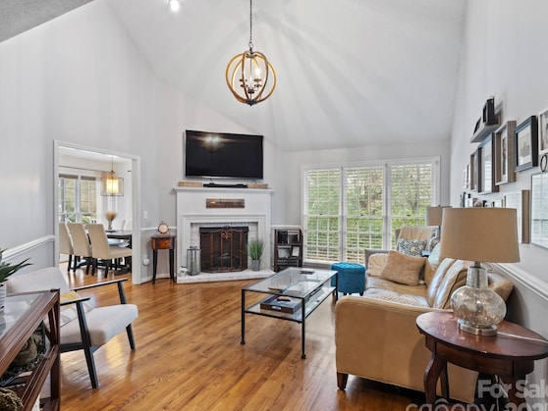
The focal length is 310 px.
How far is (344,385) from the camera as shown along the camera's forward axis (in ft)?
7.38

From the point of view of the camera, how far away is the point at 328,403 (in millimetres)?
2093

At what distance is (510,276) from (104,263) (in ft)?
21.4

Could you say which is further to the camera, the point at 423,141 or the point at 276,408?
the point at 423,141

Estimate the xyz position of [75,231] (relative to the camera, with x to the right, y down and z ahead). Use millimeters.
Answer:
(-3651, 466, 5658)

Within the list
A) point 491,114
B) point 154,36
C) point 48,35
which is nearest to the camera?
point 491,114

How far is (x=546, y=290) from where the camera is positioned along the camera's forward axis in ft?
4.99

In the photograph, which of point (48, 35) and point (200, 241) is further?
point (200, 241)

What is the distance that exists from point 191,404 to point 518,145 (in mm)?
2674

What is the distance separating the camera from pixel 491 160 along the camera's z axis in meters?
2.55

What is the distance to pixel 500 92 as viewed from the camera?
241 centimetres

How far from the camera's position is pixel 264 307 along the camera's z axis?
304 centimetres

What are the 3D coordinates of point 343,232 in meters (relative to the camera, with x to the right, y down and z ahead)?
(1.29, 0.51, 5.94)

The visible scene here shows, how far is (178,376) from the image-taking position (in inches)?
93.9

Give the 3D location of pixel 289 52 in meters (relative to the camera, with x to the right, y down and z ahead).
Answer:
(0.21, -2.15, 4.39)

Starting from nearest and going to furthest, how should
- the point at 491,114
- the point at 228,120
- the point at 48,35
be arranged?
the point at 491,114, the point at 48,35, the point at 228,120

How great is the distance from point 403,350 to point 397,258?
1.79 meters

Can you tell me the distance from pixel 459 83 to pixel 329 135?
7.03 feet

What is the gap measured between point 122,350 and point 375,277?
2.84 m

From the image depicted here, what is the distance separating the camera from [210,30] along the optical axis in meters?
4.38

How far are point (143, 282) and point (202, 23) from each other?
4047 millimetres

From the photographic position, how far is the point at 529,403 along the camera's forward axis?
67.0 inches
